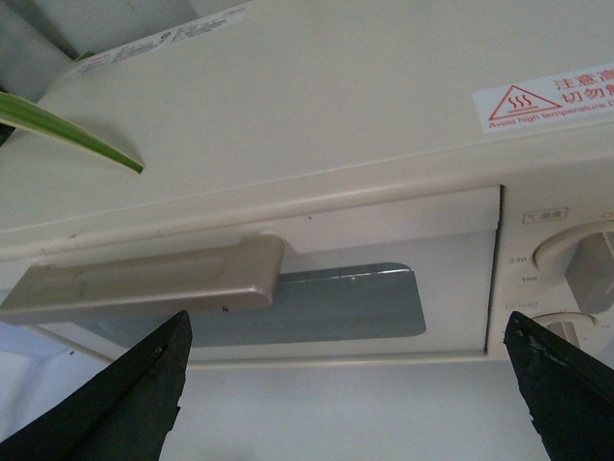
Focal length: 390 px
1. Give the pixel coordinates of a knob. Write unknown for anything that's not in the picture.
(589,262)
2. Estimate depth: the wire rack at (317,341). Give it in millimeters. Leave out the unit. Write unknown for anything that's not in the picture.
unknown
